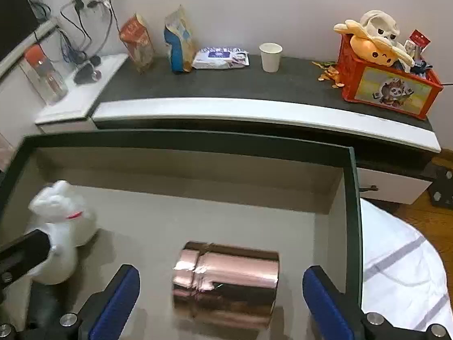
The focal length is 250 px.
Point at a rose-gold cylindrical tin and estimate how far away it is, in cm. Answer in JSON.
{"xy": [223, 285], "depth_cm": 12.3}
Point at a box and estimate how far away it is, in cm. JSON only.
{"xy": [371, 84], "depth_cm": 58.4}
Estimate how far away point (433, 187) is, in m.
0.902
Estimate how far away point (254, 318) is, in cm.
12.2
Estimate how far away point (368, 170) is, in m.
0.706
